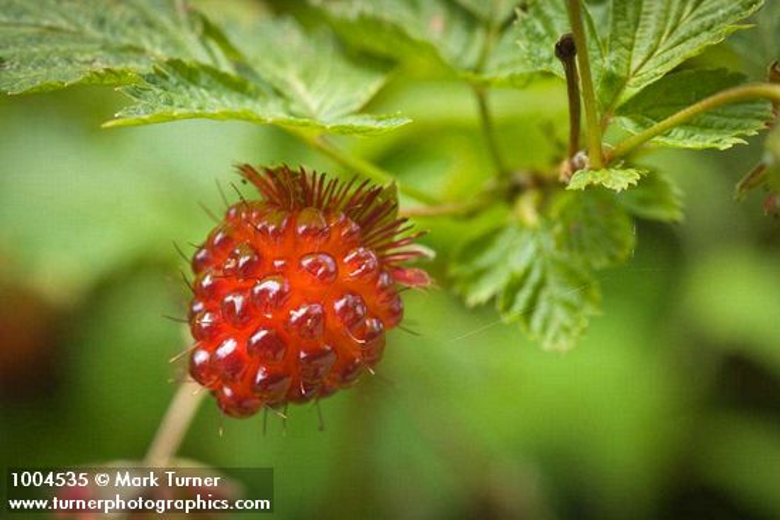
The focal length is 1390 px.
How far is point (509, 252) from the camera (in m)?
0.129
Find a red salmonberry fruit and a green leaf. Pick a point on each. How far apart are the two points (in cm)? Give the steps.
Red salmonberry fruit: at (298, 291), depth: about 11.0 cm
Green leaf: at (227, 101), depth: about 11.5 cm
Offset in the image plane: about 1.7 cm
Depth offset = 11.5 - 11.0 = 0.5 cm
Straight-line distance = sqrt(offset in the image plane^2 + depth offset^2) = sqrt(1.7^2 + 0.5^2) = 1.8 cm
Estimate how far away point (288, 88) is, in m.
0.129
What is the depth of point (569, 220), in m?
0.125
